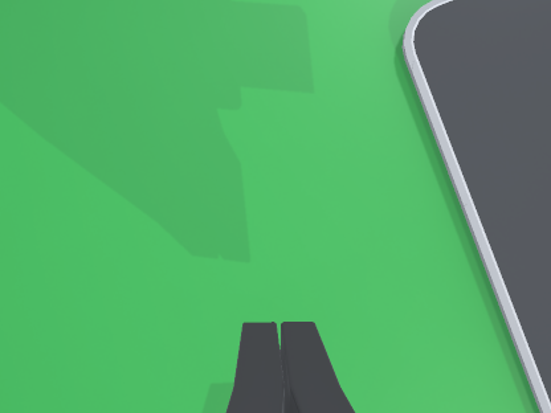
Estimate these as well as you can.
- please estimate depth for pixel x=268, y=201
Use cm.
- 18.6 cm
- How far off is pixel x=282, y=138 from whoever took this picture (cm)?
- 18.6 cm
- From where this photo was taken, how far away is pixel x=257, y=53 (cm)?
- 18.5 cm
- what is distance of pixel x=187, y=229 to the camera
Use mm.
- 188 mm
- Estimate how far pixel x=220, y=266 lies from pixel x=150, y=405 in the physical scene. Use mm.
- 40 mm
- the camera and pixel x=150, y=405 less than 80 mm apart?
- No
